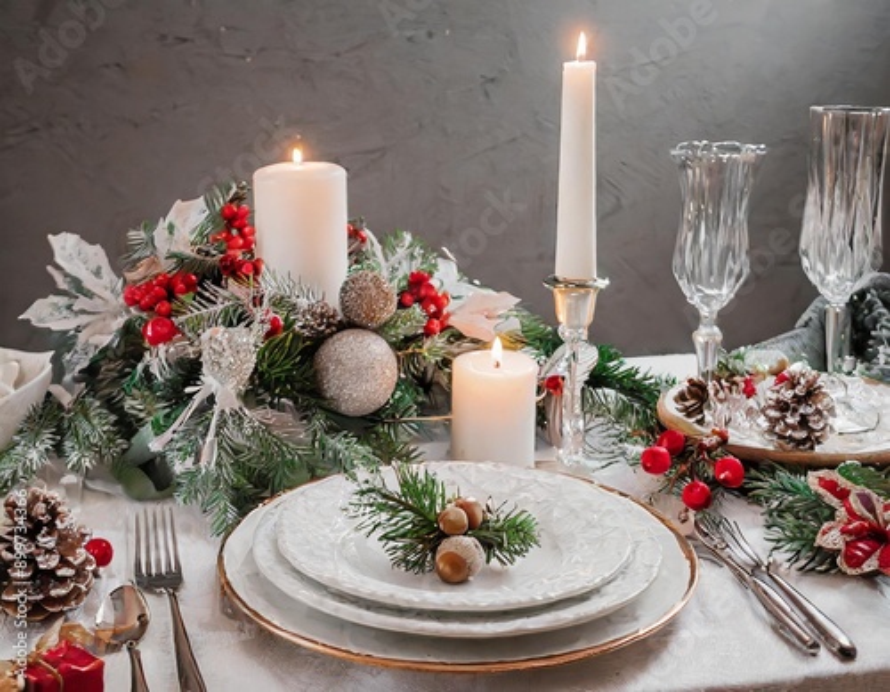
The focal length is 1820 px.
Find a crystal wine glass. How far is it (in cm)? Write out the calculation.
Location: (712, 233)
Opposite edges: (703, 378), (720, 143)
Apparent span = √((720 − 703)² + (378 − 143)²) = 236 px
Real span ≈ 18.8 cm
Distance = focal length × real span ÷ apparent span = 1820 × 18.8 ÷ 236 = 145.0 cm
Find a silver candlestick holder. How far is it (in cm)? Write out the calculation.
Location: (575, 340)
Opposite edges: (572, 465), (575, 280)
Apparent span = √((575 − 572)² + (465 − 280)²) = 185 px
Real span ≈ 14.5 cm
Distance = focal length × real span ÷ apparent span = 1820 × 14.5 ÷ 185 = 142.6 cm
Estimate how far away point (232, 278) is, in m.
1.481
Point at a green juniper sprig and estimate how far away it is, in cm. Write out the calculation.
Location: (420, 520)
Opposite edges: (349, 504), (538, 541)
Apparent span = √((538 − 349)² + (541 − 504)²) = 193 px
Real span ≈ 12.6 cm
Distance = focal length × real span ÷ apparent span = 1820 × 12.6 ÷ 193 = 118.8 cm
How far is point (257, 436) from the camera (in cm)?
135.5
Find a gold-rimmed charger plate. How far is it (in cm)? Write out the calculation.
Location: (460, 650)
Opposite edges: (235, 607), (687, 600)
Apparent span = √((687 − 235)² + (607 − 600)²) = 452 px
Real span ≈ 27.6 cm
Distance = focal length × real span ÷ apparent span = 1820 × 27.6 ÷ 452 = 111.1 cm
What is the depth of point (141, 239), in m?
1.553
